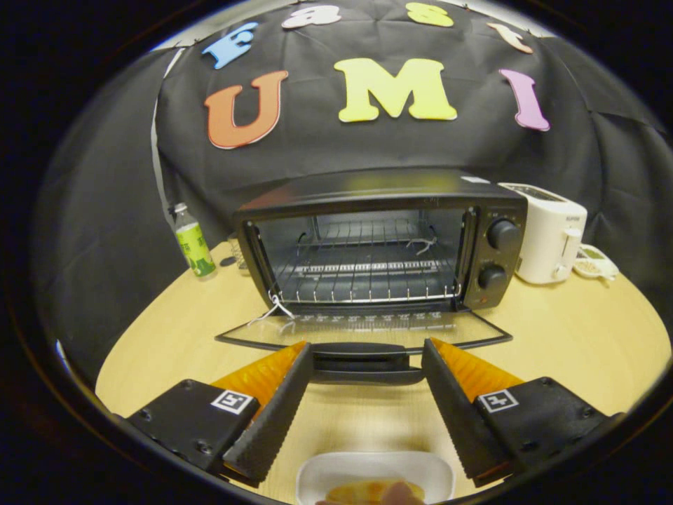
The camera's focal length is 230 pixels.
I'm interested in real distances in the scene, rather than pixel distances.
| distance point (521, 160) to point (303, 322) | 0.785 meters. |
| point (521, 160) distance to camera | 0.471 meters. |
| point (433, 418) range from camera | 0.145 meters. |
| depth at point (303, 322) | 0.316 meters. |
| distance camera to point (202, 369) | 0.231 meters. |
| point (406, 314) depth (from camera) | 0.296 meters. |
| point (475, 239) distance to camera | 0.211 meters. |
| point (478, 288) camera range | 0.238 meters. |
